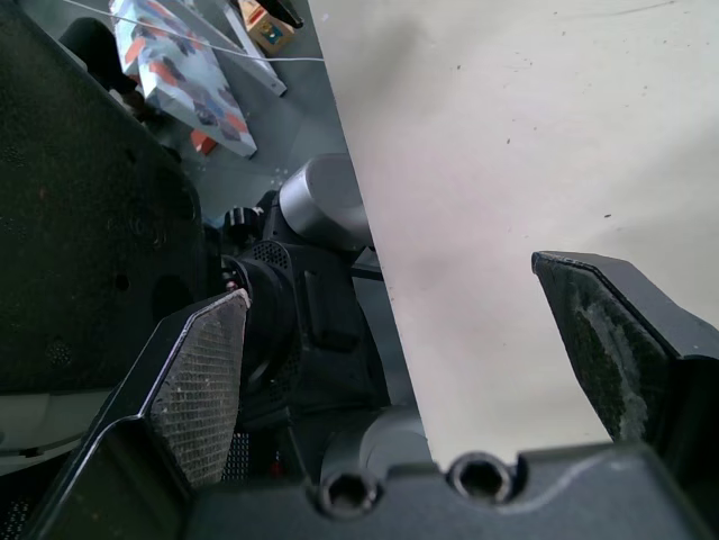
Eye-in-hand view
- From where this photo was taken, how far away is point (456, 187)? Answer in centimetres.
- 18.6 centimetres
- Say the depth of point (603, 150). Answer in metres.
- 0.157 metres
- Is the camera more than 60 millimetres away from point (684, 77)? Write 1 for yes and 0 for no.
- 1
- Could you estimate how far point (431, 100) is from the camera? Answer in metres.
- 0.209 metres
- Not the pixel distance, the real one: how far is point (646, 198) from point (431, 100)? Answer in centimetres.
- 10.4 centimetres
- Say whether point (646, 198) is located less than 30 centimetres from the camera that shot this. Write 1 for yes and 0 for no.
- 1
